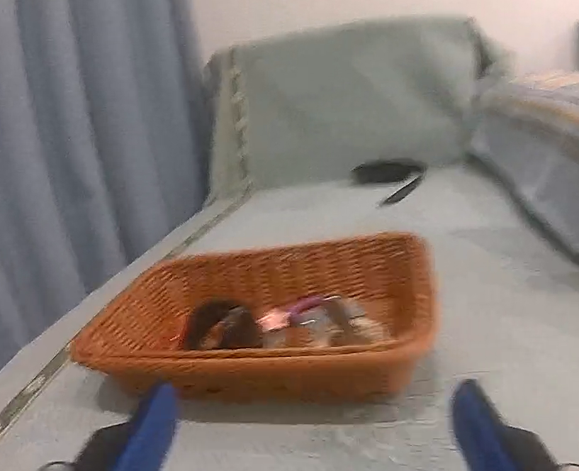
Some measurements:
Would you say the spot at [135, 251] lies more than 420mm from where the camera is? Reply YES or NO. YES
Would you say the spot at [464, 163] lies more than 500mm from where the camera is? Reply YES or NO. YES
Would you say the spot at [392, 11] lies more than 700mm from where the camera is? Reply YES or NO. YES
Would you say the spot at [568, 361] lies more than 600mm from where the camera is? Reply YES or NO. NO
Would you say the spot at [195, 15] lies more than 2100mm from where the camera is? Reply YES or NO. NO
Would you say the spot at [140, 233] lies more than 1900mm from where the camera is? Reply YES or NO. NO
